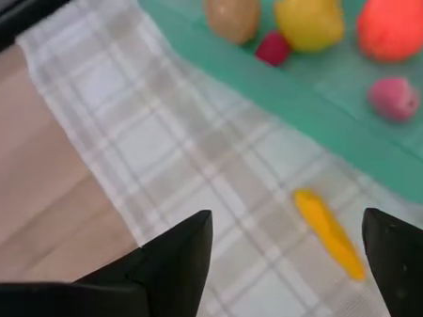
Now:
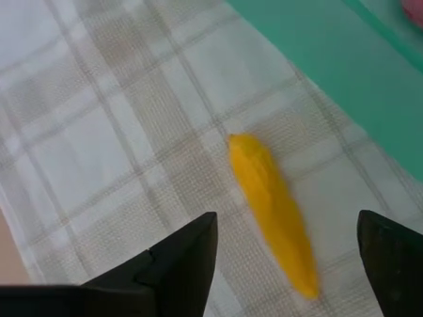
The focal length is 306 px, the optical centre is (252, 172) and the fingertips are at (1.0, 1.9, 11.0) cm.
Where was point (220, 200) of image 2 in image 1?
[293, 231]
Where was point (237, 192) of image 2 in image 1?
[303, 224]
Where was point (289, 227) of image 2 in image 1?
[340, 239]
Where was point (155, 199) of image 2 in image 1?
[251, 238]
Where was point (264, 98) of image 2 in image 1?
[308, 167]
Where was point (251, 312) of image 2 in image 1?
[326, 299]
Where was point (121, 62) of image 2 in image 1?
[217, 158]
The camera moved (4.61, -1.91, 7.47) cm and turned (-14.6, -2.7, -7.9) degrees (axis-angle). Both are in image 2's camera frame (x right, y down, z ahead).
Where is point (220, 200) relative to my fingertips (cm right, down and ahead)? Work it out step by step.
In image 1: (293, 231)
Lens distortion: small
Without the rotation = (293, 231) rotated by (14.6, 2.7, 7.9) degrees = (304, 159)
Disparity in x = 304 - 220 = 84 px
Pixels from centre = 304 - 252 = 52 px
Depth = (focal length · move right - pixels from centre · move ahead) / disparity = (306 · 4.61 - 52 · 7.47) / 84 = (1410.66 - 388.44) / 84 = 1022.22 / 84 = 12.2 cm
Right of the camera = (x - centre x) · depth / focal length = (220 - 252) · 12.2 / 306 = -1.3 cm
Down from the camera = (y - centre y) · depth / focal length = (200 - 172) · 12.2 / 306 = 1.1 cm
Offset = (right, down, depth) - fingertips = (-1.3, 1.1, 12.2) - (1.0, 1.9, 11.0) = (-2.3, -0.8, 1.2) cm
If I closed now, would that point be between the fingertips? maybe
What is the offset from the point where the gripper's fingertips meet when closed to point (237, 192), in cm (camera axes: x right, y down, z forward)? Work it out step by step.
In image 1: (303, 224)
Lens distortion: small
Without the rotation = (303, 224) rotated by (14.6, 2.7, 7.9) degrees = (315, 153)
Disparity in x = 315 - 237 = 78 px
Pixels from centre = 315 - 252 = 63 px
Depth = (focal length · move right - pixels from centre · move ahead) / disparity = (306 · 4.61 - 63 · 7.47) / 78 = (1410.66 - 470.61) / 78 = 940.05 / 78 = 12.1 cm
Right of the camera = (x - centre x) · depth / focal length = (237 - 252) · 12.1 / 306 = -0.6 cm
Down from the camera = (y - centre y) · depth / focal length = (192 - 172) · 12.1 / 306 = 0.8 cm
Offset = (right, down, depth) - fingertips = (-0.6, 0.8, 12.1) - (1.0, 1.9, 11.0) = (-1.6, -1.1, 1.1) cm
If I closed now, would that point be between the fingertips? maybe
